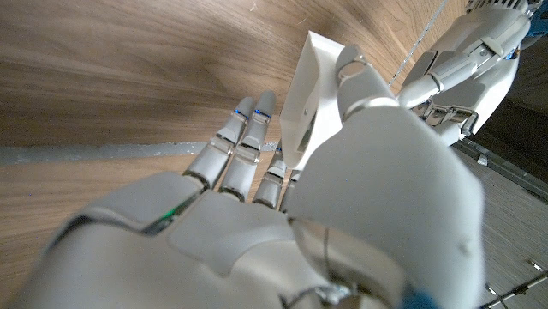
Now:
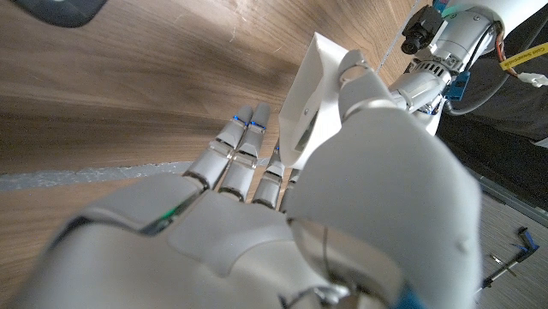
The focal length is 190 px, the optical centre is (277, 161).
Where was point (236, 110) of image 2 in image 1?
[256, 89]
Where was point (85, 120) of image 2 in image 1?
[104, 94]
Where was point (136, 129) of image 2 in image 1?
[154, 105]
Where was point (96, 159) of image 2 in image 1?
[117, 135]
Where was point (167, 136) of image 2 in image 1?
[185, 115]
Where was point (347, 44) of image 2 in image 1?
[381, 16]
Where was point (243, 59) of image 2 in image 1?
[265, 32]
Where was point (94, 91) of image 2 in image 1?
[112, 63]
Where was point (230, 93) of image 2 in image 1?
[250, 70]
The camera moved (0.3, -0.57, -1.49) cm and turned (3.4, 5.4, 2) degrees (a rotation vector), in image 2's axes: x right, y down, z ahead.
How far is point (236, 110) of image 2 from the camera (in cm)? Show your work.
In image 1: (256, 89)
Lens distortion: small, but non-square pixels can throw off triangulation
Estimated depth: about 27.8 cm
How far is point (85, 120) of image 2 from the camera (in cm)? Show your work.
In image 1: (104, 94)
Lens distortion: small, but non-square pixels can throw off triangulation
Estimated depth: about 17.3 cm
